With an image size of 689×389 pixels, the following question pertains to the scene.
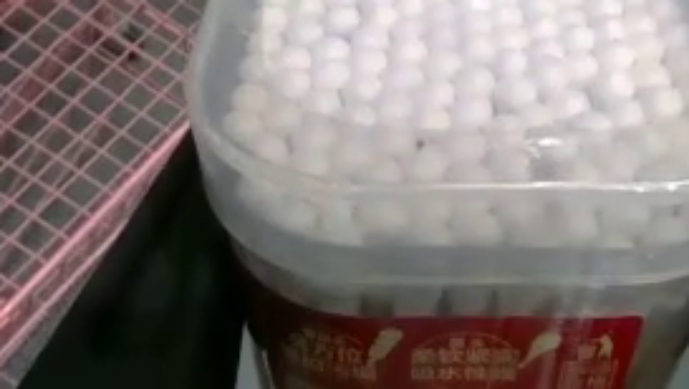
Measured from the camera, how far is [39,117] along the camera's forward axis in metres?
1.301

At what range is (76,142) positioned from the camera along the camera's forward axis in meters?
1.279

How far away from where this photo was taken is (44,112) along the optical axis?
1278 millimetres

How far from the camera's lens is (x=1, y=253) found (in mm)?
1191

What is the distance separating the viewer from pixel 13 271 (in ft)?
3.918
